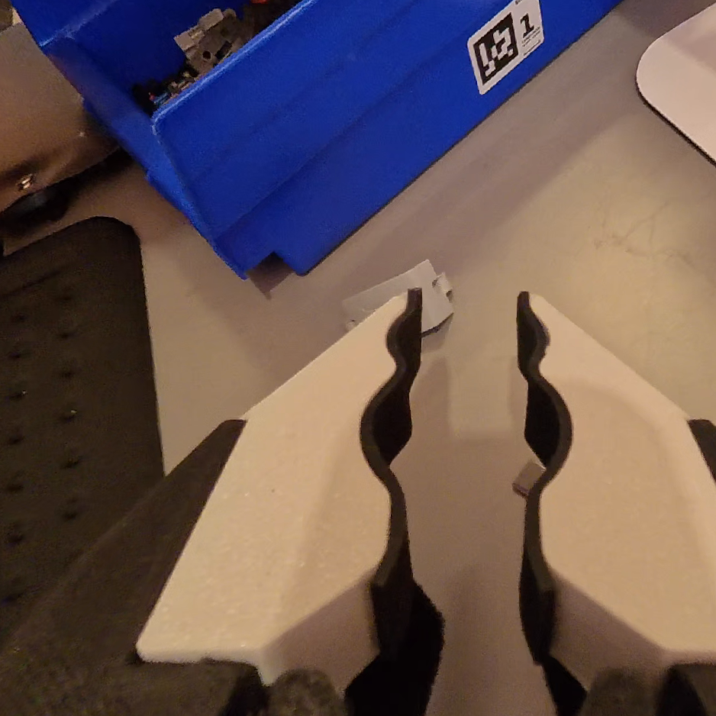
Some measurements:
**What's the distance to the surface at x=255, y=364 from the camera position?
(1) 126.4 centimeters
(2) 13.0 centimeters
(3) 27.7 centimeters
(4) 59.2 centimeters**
3

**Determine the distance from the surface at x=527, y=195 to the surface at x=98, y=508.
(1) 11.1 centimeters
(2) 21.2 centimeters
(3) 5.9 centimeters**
2

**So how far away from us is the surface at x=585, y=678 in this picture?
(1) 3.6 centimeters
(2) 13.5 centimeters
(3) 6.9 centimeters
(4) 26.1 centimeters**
3

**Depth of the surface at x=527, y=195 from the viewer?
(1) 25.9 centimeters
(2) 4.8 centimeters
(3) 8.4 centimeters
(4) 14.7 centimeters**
1

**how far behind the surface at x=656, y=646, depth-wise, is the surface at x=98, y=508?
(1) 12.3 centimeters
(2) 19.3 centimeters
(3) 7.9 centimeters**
2

